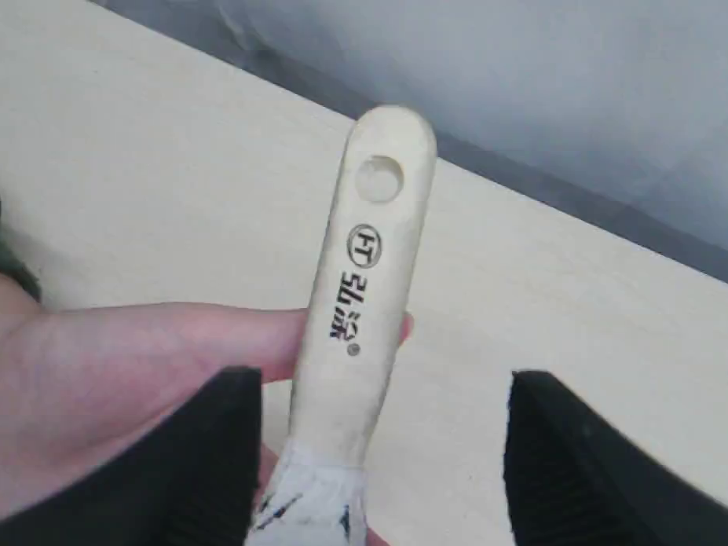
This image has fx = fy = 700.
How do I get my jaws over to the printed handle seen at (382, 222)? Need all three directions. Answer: left: 1 mm; up: 28 mm; forward: 23 mm
